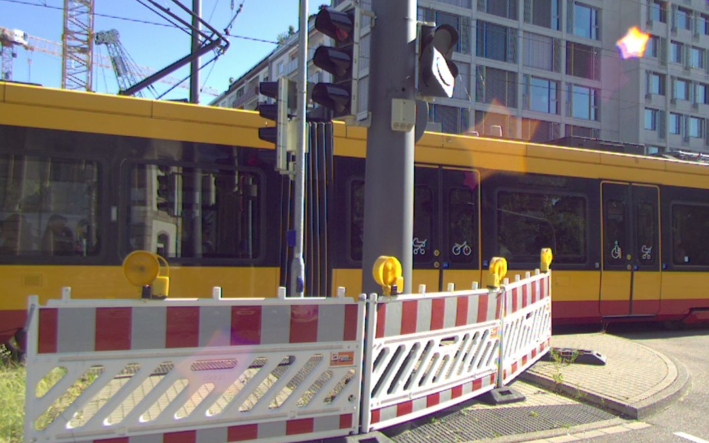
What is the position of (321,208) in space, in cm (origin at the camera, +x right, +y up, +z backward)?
(-49, 17, -985)

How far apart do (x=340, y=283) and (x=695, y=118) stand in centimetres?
5441

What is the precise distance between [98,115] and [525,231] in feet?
24.4

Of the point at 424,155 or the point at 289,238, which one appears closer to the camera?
the point at 289,238

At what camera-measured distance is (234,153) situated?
939 cm

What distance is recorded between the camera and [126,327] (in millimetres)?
4077

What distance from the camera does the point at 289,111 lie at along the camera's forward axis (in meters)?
9.67

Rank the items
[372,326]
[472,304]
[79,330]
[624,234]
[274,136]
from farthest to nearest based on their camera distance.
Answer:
[624,234] > [274,136] > [472,304] > [372,326] > [79,330]

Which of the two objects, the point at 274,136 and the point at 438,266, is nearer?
the point at 274,136

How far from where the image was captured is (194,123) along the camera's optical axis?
9074 millimetres

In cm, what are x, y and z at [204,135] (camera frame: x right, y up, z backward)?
(-202, 111, -918)

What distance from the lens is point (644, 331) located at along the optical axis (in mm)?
11387

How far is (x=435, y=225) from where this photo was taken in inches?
412

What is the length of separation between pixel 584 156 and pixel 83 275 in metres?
8.41

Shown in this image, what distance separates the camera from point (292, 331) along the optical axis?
4526 mm

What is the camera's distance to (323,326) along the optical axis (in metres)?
4.63

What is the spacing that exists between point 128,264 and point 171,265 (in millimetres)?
529

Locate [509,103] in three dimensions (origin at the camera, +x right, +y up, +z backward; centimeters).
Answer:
(1124, 816, -4805)

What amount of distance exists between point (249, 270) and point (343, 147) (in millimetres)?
2200

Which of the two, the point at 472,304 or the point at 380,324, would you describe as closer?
the point at 380,324

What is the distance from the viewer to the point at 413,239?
10.3 meters

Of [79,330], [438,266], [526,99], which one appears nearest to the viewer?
[79,330]

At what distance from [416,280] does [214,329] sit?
6.32 meters
